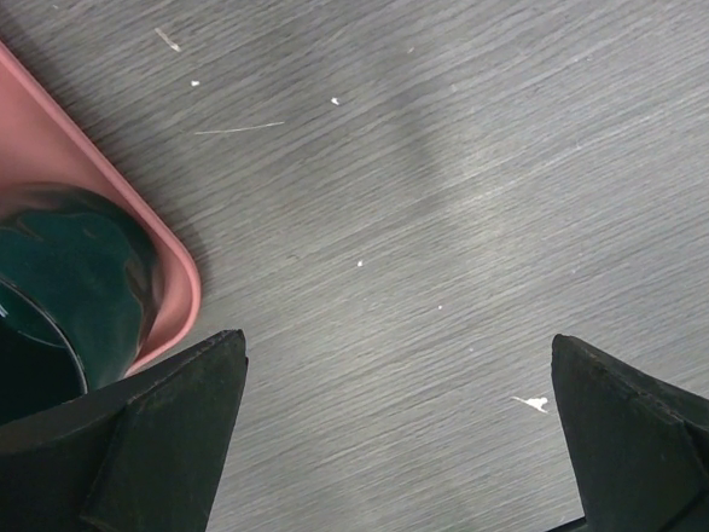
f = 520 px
depth of point 233,206
Reply in plain English.
Point 233,206 is at a depth of 23.8 centimeters.
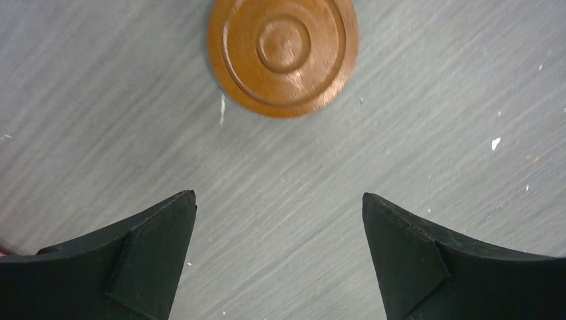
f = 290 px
depth of point 404,191
Reply in plain English.
Point 404,191 is at a depth of 27.0 centimeters.
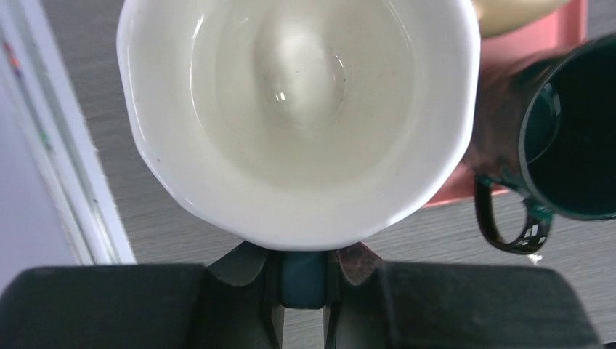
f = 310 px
depth of point 92,57
Reply in plain English.
Point 92,57 is at a depth of 21.7 centimeters.
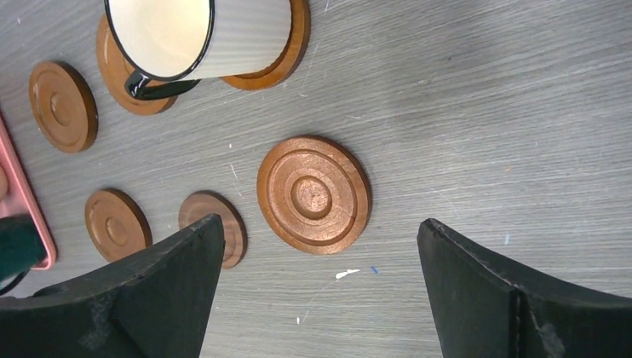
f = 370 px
depth of point 606,189
Reply in plain English.
Point 606,189 is at a depth of 23.3 centimeters.
